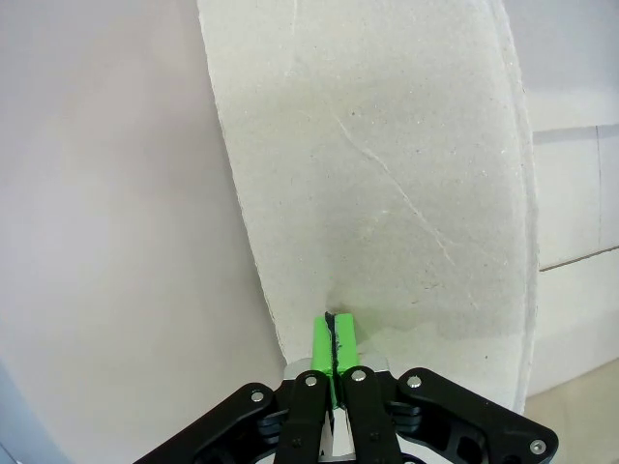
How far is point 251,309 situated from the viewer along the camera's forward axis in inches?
9.10

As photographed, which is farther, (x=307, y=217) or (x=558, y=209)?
(x=558, y=209)

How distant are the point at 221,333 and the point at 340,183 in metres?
0.156

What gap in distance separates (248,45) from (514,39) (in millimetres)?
164

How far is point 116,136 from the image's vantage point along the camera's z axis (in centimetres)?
20.3

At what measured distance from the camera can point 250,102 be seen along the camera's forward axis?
134mm

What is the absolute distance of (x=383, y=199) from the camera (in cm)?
13.4

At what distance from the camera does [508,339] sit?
0.444 feet

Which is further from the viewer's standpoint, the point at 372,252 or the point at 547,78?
the point at 547,78

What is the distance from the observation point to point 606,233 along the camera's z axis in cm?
19.6

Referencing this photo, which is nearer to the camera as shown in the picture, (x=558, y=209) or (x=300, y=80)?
(x=300, y=80)

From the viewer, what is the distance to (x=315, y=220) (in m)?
0.143

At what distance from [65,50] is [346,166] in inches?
8.96

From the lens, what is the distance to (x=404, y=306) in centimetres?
14.4

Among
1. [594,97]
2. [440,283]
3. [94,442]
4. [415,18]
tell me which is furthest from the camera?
[94,442]

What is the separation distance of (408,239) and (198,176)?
0.135 metres

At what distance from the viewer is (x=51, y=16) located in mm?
177

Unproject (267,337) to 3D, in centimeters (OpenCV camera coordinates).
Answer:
(-2.8, 7.1, 23.7)

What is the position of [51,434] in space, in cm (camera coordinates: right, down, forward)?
(-33.7, 26.2, 31.6)

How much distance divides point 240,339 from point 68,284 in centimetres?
15.3

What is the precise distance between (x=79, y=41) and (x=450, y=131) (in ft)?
0.808

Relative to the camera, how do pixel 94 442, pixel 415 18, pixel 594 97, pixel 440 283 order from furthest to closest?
pixel 94 442 → pixel 594 97 → pixel 440 283 → pixel 415 18

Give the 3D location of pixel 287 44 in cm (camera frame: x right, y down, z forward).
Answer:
(-0.8, -7.5, 12.3)
